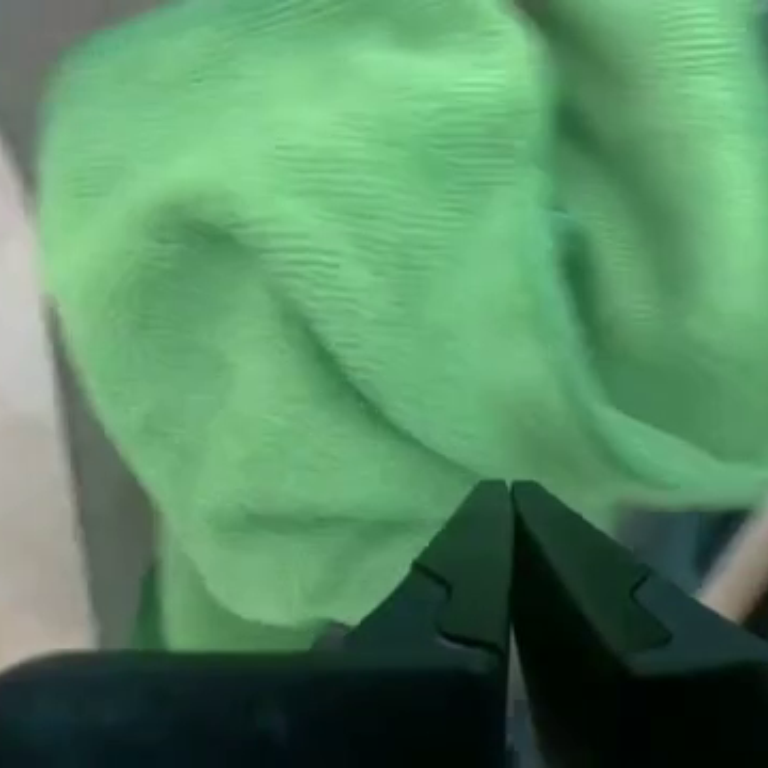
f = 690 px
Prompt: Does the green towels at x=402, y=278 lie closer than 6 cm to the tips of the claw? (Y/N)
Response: Y

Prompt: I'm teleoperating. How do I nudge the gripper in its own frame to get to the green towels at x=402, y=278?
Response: left: 1.9 cm, then up: 3.0 cm, then forward: 3.0 cm

